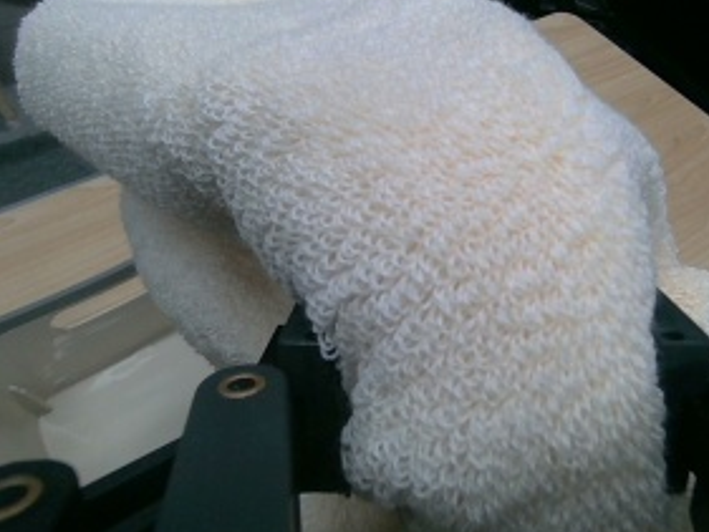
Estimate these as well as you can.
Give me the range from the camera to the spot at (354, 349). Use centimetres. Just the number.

7.6

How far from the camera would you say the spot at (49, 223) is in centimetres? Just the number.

49.7

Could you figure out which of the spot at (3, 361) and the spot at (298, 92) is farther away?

spot at (3, 361)

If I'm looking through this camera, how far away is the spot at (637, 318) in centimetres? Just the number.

6.9

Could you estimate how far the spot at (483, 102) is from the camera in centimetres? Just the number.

8.0

